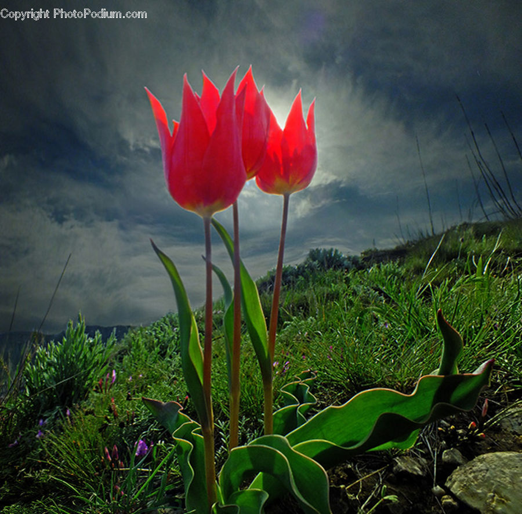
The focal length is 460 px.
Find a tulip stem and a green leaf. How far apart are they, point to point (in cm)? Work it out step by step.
Tulip stem: pixel (208, 379), depth: about 21.5 cm
Green leaf: pixel (187, 340), depth: about 20.7 cm
Offset across the image: about 2.1 cm
Depth offset = 21.5 - 20.7 = 0.8 cm
Straight-line distance = sqrt(offset across the image^2 + depth offset^2) = sqrt(2.1^2 + 0.8^2) = 2.2 cm
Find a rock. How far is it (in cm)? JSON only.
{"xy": [410, 466], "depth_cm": 28.3}
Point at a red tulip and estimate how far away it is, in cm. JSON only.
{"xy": [202, 148], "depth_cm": 19.8}
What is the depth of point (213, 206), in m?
0.21
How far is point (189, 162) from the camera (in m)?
0.20
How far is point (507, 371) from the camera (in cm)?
37.3
